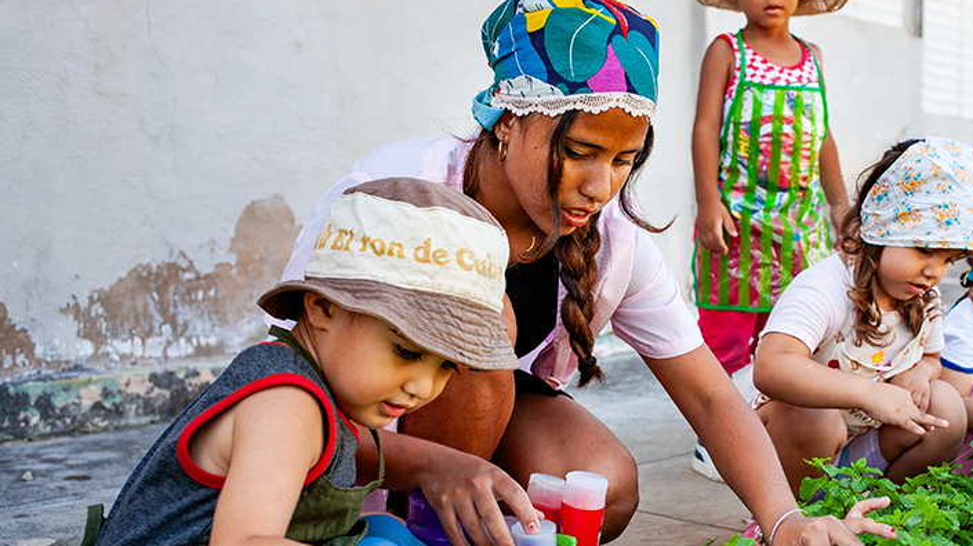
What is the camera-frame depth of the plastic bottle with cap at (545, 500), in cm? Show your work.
Edges: (559, 477), (559, 528)
True span parallel to the image plane ≈ 10.8 cm
Apparent span = 528 − 477 = 51 px
Focal length ≈ 1090 px
Depth = focal length × true span / apparent span = 1090 × 10.8 / 51 = 230.8 cm
